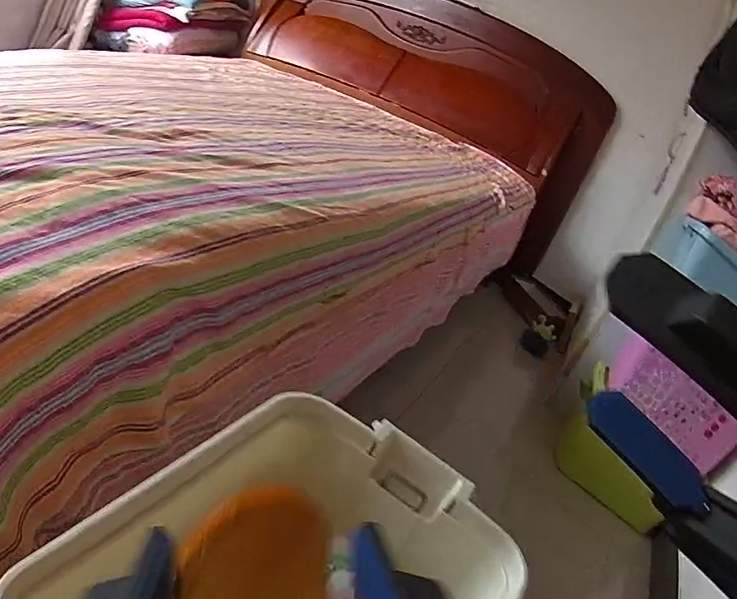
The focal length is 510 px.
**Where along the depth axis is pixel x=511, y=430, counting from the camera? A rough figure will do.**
The depth is 50 inches.

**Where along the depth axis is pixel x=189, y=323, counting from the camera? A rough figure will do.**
The depth is 15 inches.

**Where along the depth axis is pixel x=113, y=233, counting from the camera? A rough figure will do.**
The depth is 14 inches.

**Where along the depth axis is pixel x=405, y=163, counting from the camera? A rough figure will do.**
The depth is 45 inches.

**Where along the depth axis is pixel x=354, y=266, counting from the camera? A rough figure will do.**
The depth is 25 inches.

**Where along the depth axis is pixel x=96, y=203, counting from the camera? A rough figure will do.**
The depth is 15 inches.

